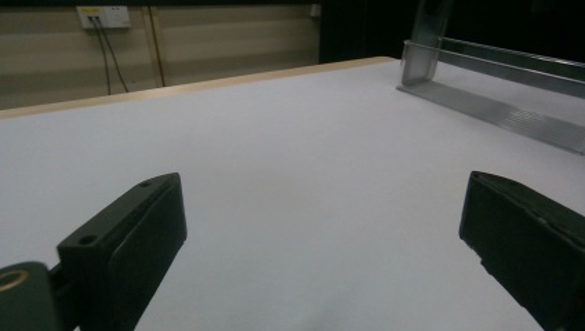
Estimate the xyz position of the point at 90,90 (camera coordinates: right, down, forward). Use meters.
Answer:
(-0.872, -0.325, 1.278)

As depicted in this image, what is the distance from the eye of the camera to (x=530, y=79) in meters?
0.342

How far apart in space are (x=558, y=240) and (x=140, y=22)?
1546 millimetres

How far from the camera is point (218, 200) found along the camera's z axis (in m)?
0.237

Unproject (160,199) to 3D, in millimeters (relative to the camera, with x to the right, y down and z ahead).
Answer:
(-34, 9, 78)

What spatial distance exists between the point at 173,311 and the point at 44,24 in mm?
1396

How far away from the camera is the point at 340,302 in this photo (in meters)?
0.169

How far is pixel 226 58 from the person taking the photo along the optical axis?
160.4 centimetres

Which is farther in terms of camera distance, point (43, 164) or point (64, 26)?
point (64, 26)

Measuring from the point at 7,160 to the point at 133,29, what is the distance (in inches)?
48.90

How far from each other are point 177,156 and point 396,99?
0.318 metres

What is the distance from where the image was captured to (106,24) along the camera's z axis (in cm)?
119.5

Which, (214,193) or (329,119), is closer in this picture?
(214,193)

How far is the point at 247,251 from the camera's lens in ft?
0.647

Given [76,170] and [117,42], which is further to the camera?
[117,42]

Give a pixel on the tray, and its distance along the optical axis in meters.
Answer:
(497, 115), 0.402 meters

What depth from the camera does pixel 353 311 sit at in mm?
166

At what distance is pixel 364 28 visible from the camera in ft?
4.805
